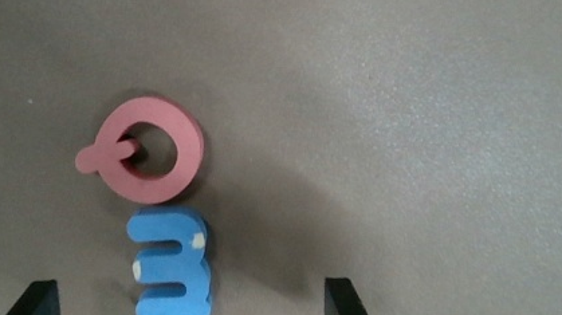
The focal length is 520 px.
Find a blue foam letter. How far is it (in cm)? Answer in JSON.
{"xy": [183, 304], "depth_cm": 16.2}
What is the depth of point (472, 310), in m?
0.164
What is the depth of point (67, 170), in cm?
16.8
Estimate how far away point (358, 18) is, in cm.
15.7
